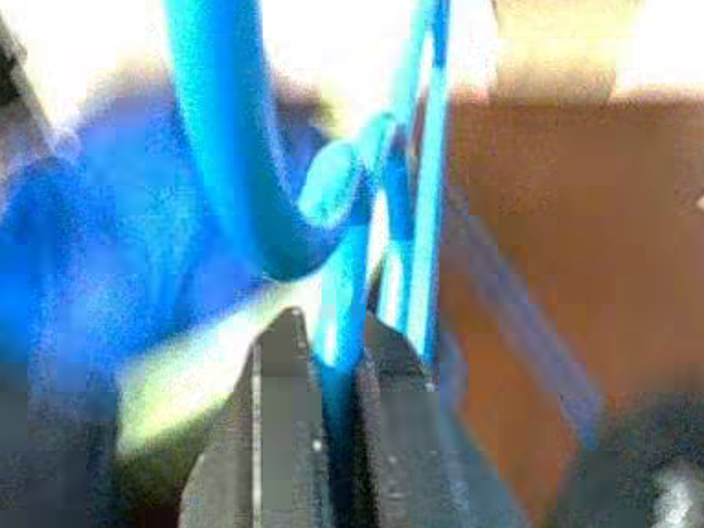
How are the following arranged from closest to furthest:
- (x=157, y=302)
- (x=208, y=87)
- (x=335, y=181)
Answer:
(x=208, y=87) < (x=335, y=181) < (x=157, y=302)

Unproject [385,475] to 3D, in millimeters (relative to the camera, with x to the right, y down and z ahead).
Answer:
(3, 20, 74)

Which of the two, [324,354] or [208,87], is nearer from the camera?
[208,87]

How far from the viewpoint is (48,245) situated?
1.486ft

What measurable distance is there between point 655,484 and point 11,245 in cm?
37.6

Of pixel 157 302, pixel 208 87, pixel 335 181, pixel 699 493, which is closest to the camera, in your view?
pixel 208 87

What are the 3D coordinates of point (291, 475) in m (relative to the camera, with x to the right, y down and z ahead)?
(-0.006, 0.020, 0.072)

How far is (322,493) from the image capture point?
71 millimetres

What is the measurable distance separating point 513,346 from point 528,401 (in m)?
0.039

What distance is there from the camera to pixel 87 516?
1.027 ft

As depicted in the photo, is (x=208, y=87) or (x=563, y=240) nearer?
(x=208, y=87)

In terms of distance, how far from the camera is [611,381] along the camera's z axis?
1.222ft

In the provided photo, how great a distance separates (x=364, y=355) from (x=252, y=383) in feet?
0.045

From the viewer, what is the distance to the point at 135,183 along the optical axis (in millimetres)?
483

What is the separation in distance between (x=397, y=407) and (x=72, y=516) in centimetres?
27.9

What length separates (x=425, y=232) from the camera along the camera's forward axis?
0.528 ft

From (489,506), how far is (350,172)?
0.126 ft

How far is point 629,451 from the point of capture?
32.0 cm

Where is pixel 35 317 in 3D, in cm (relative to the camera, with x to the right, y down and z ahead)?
(-18.0, 3.0, 40.7)

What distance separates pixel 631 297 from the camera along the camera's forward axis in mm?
413

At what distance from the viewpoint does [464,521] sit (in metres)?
0.070

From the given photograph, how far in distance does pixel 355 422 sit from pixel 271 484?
1.7 cm

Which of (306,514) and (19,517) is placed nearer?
(306,514)
